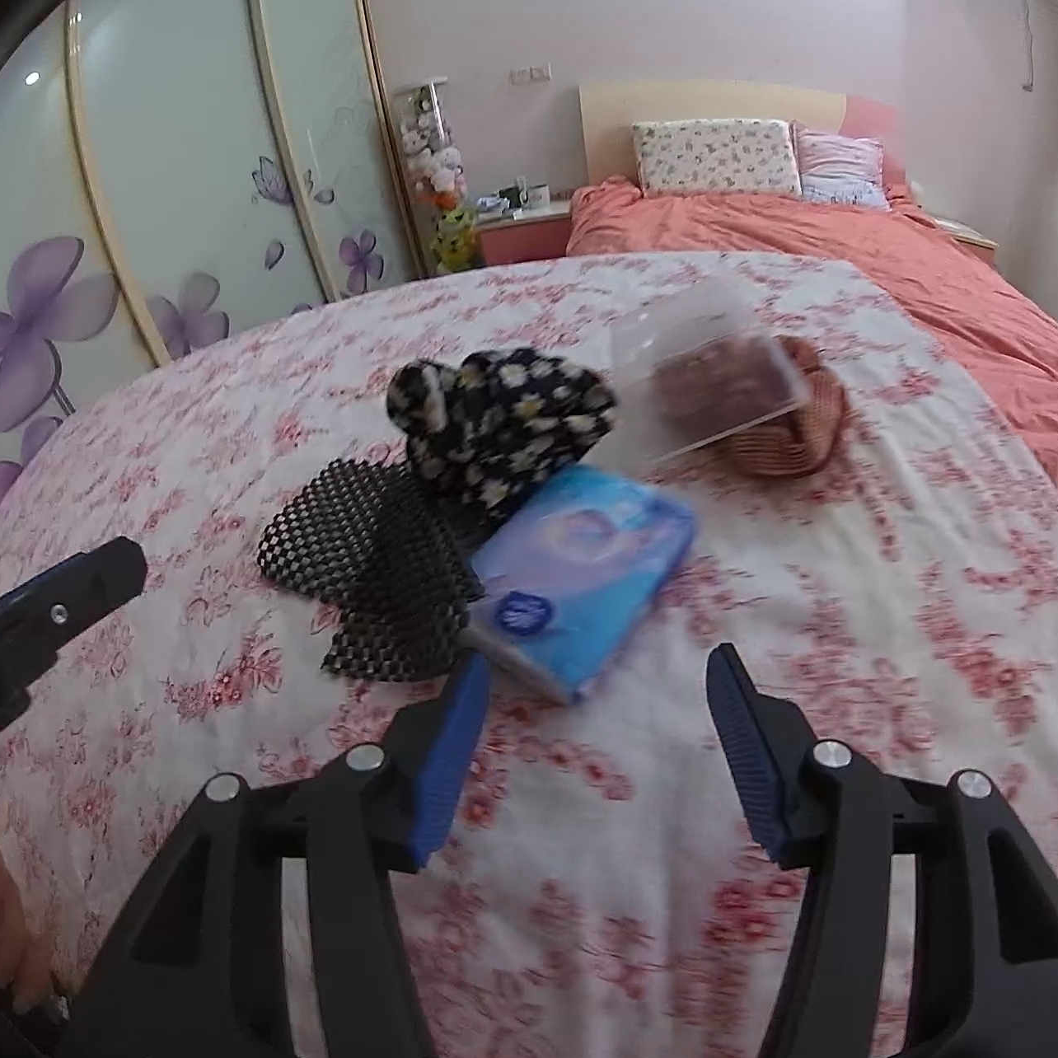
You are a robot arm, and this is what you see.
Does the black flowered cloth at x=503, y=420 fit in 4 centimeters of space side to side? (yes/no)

no

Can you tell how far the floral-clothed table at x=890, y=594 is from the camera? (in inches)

6.0

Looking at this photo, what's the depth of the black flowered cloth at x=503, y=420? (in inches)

6.3

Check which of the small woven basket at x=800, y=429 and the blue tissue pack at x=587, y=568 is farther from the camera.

small woven basket

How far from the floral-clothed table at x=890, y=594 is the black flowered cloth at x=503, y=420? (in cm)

14.3

